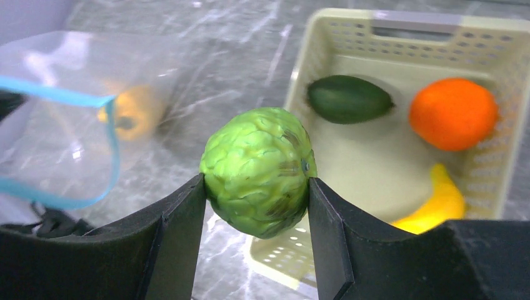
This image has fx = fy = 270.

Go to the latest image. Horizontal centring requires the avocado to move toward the left.
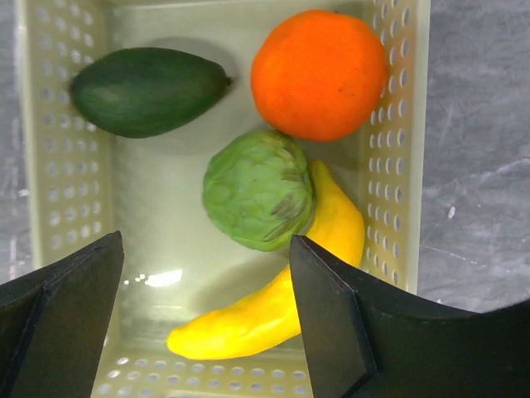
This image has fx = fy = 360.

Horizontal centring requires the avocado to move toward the right.
